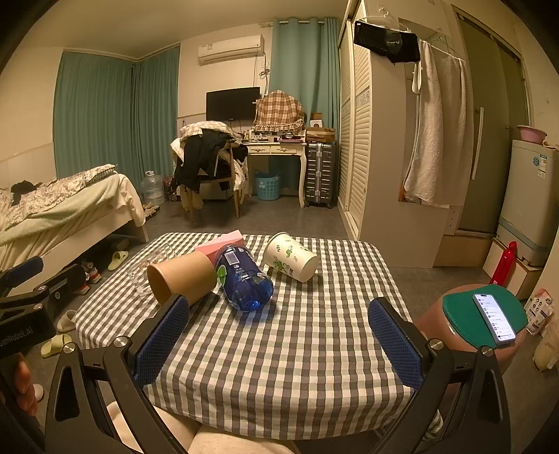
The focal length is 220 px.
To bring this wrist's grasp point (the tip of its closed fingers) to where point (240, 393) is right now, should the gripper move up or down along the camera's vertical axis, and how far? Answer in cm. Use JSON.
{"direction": "down", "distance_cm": 13.5}

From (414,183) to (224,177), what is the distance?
149.4 centimetres

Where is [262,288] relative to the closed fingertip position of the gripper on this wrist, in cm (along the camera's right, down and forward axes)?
(-2.6, 3.9, 16.7)

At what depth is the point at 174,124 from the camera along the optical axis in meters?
2.584

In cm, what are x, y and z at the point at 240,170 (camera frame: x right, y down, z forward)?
(-35.5, -57.9, 186.5)

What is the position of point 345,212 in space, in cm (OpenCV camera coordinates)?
(58.9, -20.3, 189.0)

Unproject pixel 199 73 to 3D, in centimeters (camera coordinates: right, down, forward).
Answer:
(-109.5, -219.7, 218.7)

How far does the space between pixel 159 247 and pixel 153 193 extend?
7.647ft

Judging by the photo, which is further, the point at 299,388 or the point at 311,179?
the point at 311,179

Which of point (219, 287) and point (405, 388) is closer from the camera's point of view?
point (405, 388)

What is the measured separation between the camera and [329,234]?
1726 millimetres

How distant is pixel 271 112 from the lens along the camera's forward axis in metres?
2.203

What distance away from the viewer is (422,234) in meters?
1.130

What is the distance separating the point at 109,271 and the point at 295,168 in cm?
216.6

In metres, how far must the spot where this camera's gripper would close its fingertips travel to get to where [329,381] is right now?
0.153

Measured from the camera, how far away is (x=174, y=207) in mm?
2354

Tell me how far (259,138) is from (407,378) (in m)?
2.500

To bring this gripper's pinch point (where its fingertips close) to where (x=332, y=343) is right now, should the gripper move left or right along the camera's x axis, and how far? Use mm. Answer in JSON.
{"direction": "right", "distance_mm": 67}

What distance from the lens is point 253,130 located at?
225.8cm

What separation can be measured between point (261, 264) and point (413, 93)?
1.195m

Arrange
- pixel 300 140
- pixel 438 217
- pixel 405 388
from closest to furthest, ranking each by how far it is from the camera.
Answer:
pixel 405 388 < pixel 438 217 < pixel 300 140

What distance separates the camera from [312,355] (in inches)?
9.16

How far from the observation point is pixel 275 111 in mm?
2198

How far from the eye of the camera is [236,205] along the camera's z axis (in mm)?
1968

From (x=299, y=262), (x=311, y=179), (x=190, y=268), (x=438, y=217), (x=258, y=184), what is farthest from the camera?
(x=258, y=184)

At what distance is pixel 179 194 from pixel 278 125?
59.62 inches

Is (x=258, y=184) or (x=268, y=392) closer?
(x=268, y=392)
